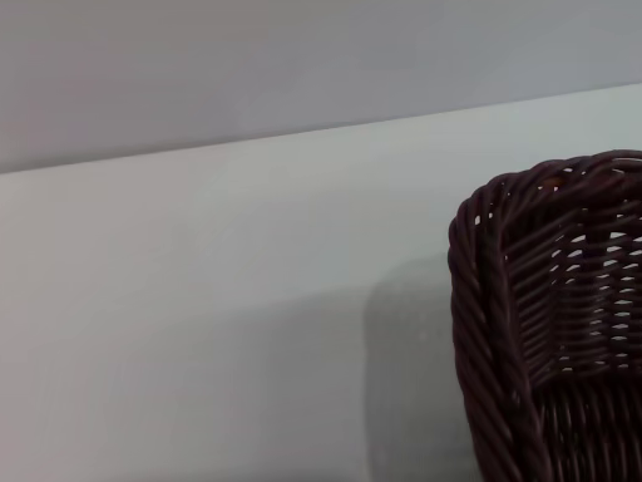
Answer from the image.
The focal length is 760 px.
Ranking the spot at x=488, y=59 and the white table seen at x=174, y=363 by distance from the camera, which comes out farther? Reply in plain English.
The spot at x=488, y=59, by depth.
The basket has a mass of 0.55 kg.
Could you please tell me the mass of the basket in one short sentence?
The basket has a mass of 0.55 kg.
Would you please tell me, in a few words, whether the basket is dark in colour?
Yes, it is.
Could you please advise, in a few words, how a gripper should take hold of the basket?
Grip the rim gently.
Please determine whether the spot at x=524, y=118 is closer to the camera than the spot at x=369, y=236. Answer yes or no.
no
Of the spot at x=39, y=273 and the spot at x=509, y=134, which is a longer way from the camera? Reply in plain English.
The spot at x=509, y=134 lies farther out.
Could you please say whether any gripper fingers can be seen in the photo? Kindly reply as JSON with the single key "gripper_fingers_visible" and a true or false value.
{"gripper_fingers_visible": false}
